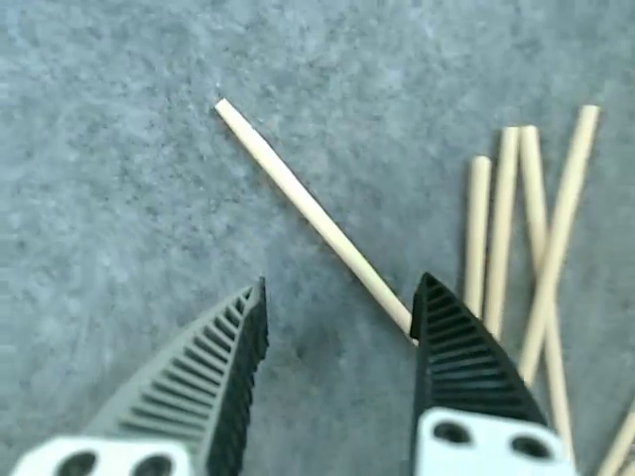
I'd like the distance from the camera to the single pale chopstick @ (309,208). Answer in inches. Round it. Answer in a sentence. The single pale chopstick @ (309,208) appears at a camera distance of 6 inches.
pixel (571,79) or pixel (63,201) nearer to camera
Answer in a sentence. Between pixel (571,79) and pixel (63,201), the one more in the foreground is pixel (63,201).
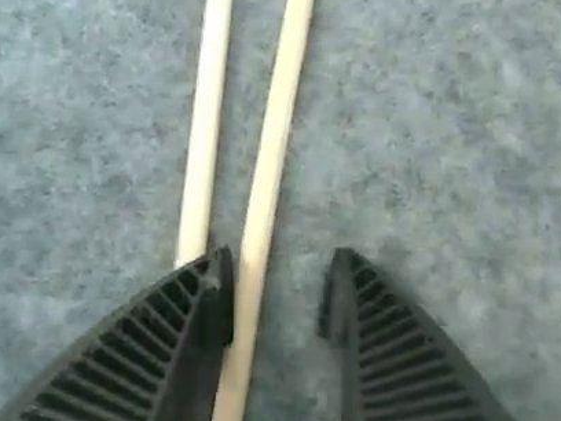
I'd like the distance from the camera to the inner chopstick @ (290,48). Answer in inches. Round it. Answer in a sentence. The inner chopstick @ (290,48) appears at a camera distance of 5 inches.
